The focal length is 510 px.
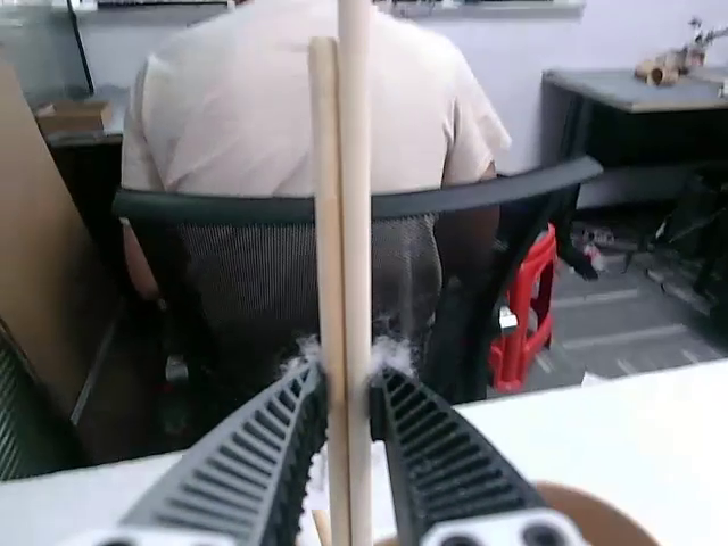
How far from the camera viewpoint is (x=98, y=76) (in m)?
1.82

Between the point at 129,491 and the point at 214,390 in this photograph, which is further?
the point at 214,390

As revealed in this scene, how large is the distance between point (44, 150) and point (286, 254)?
960 mm

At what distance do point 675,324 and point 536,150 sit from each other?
0.98m

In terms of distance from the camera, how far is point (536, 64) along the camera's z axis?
2.21 m

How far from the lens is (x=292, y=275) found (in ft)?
1.86

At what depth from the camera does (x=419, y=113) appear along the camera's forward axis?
1.954 ft

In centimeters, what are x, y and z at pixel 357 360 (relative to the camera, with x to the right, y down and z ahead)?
(-0.2, 2.1, 12.4)

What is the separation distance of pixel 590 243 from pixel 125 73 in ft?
6.90

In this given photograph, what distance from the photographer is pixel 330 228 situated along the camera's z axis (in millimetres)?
114

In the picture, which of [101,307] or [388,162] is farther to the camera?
[101,307]

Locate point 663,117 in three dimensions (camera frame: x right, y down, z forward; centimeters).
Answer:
(129.6, -67.7, 223.2)

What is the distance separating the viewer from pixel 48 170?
1193 millimetres

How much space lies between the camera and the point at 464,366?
2.734ft

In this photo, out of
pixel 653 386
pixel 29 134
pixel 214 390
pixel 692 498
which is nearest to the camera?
pixel 692 498

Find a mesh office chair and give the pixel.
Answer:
(273, 273)

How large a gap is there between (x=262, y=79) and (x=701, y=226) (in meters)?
2.24

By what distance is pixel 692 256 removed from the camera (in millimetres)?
2261
